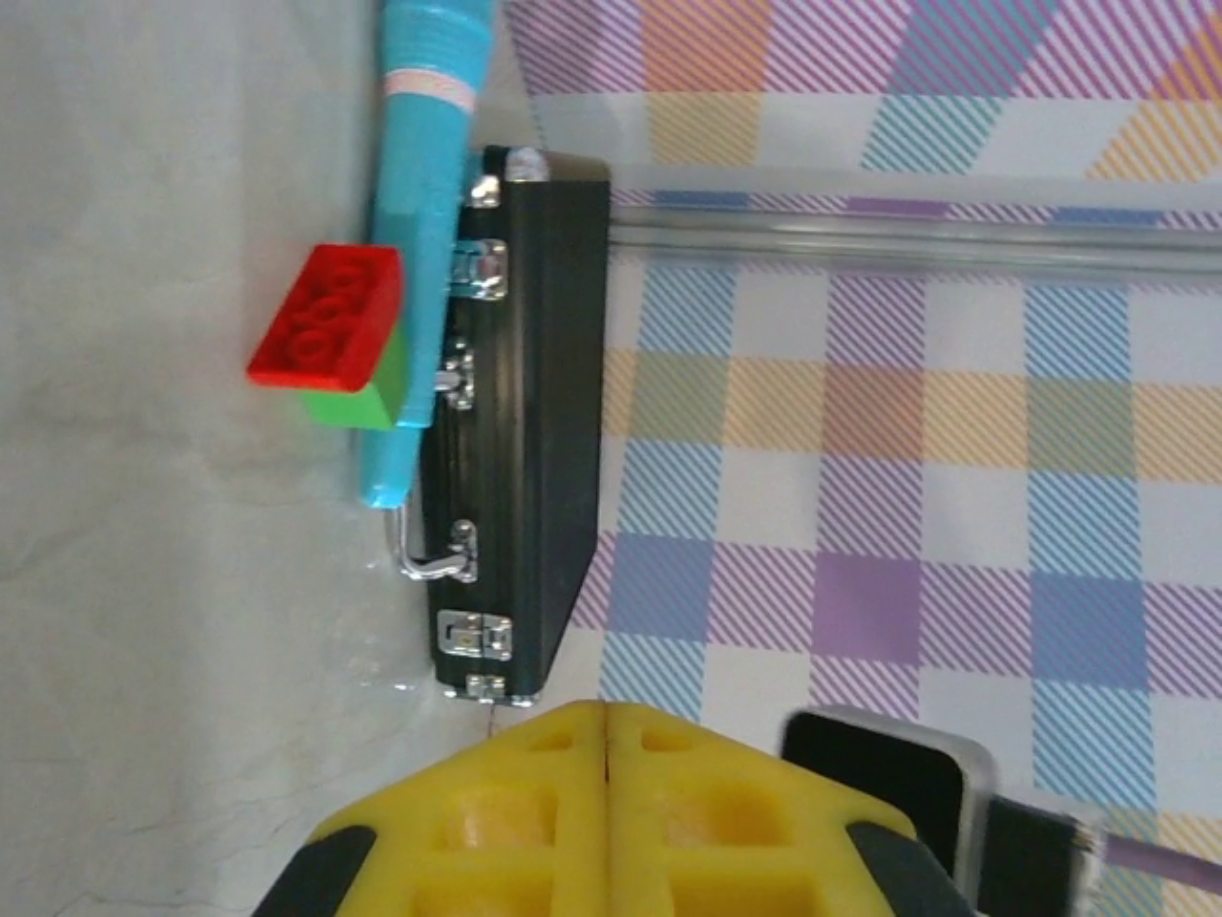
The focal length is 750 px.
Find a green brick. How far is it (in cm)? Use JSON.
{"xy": [371, 409], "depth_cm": 27.4}
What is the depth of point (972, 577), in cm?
63.4
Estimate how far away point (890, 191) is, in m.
0.66
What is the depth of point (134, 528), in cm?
19.8
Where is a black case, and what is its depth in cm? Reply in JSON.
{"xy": [510, 463], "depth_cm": 37.5}
